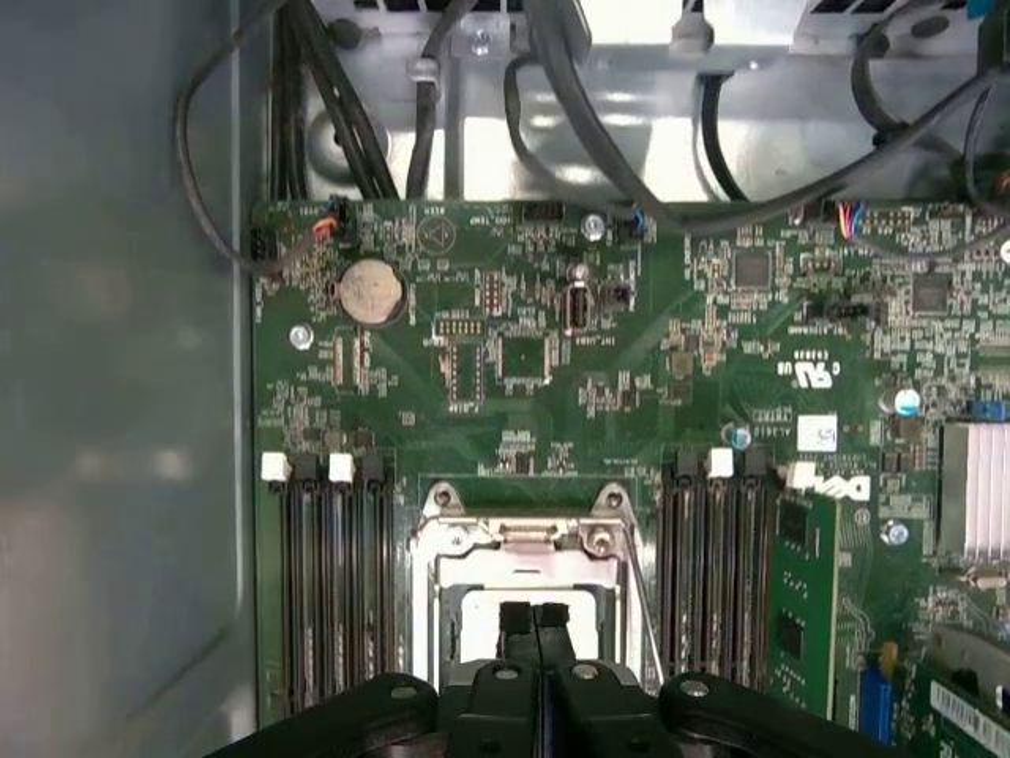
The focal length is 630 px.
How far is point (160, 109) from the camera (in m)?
0.154
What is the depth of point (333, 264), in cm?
20.3
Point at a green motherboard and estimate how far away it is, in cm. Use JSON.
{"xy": [524, 354], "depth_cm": 20.4}
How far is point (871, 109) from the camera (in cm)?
18.7
